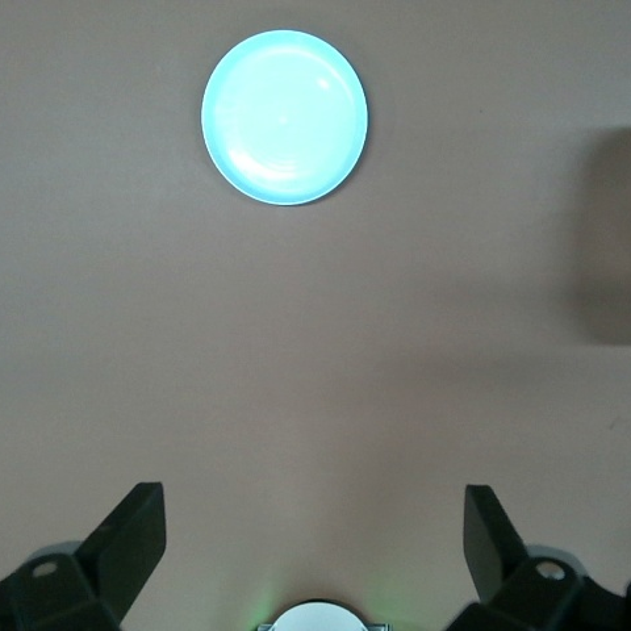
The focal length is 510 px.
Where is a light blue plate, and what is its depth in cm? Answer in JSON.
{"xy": [284, 111], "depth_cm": 57.3}
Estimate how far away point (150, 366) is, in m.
0.642
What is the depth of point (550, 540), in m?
0.684
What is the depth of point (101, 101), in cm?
58.1
